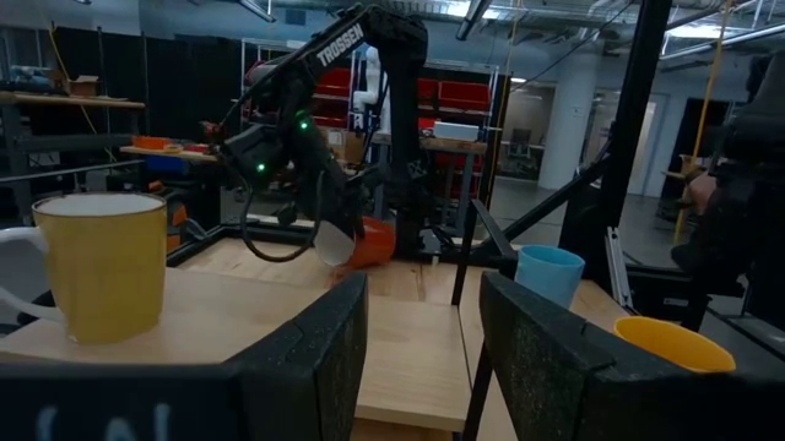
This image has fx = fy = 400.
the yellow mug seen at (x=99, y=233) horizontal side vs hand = Left
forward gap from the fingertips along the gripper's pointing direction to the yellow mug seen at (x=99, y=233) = 0.19 m
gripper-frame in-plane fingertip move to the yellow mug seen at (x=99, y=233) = Left by 0.24 m, down by 0.06 m
